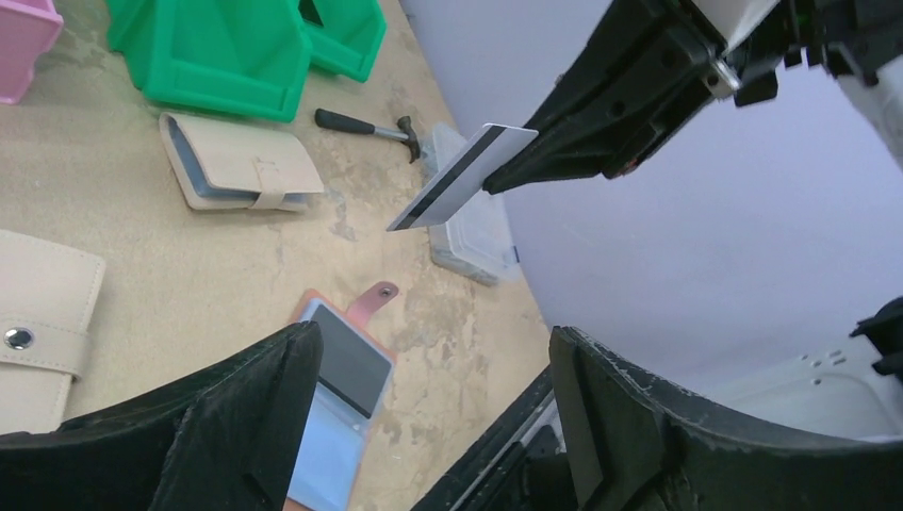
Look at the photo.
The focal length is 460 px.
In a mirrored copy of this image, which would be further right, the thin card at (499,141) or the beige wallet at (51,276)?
the beige wallet

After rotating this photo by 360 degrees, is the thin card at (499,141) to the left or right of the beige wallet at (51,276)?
right

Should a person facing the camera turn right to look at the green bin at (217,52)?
yes

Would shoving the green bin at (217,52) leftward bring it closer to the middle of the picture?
no

